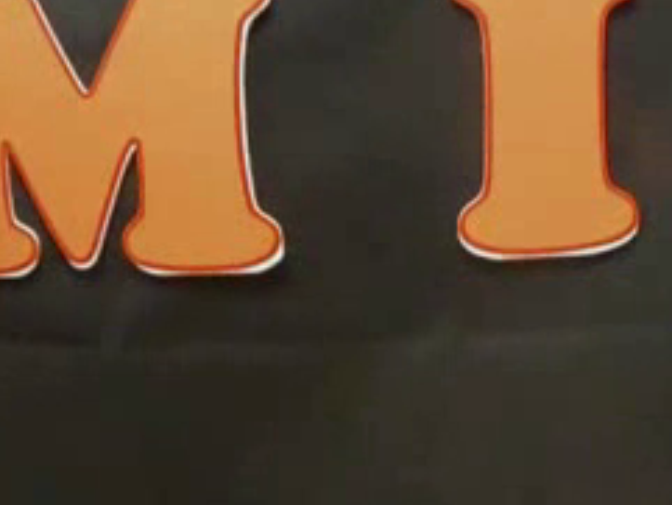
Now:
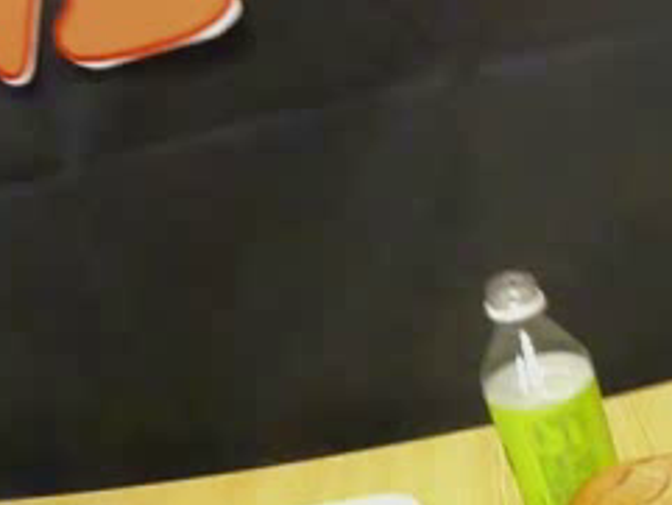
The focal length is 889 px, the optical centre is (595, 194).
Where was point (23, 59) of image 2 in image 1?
[90, 250]
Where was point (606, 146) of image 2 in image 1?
[561, 410]
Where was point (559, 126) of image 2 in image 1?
[525, 390]
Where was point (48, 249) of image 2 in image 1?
[76, 408]
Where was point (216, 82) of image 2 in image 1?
[248, 306]
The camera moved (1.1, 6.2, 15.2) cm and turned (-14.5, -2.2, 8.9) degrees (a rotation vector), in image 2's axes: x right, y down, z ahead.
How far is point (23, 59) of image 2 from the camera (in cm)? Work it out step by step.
Same point in image 1: (90, 250)
Lens distortion: too large to triangulate
Estimated depth ≈ 58.1 cm
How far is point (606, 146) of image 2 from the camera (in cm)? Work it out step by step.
Same point in image 1: (561, 410)
Lens distortion: too large to triangulate
Estimated depth ≈ 67.7 cm
